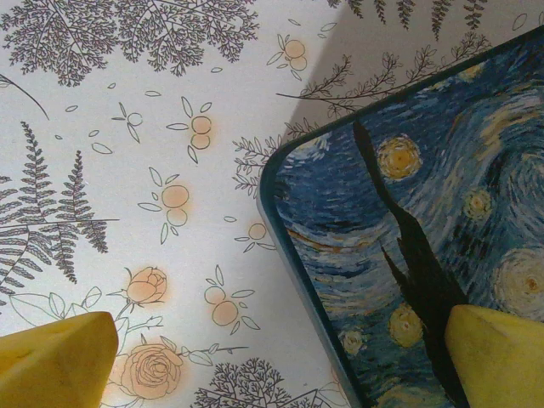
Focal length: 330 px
The spot at pixel x=138, y=52 lies at roughly 16.1 centimeters from the camera.
The distance from the camera to the spot at pixel x=111, y=383 is 15.3 centimeters.
In this image, the depth of the spot at pixel x=182, y=293 is roughly 15.8 centimeters.
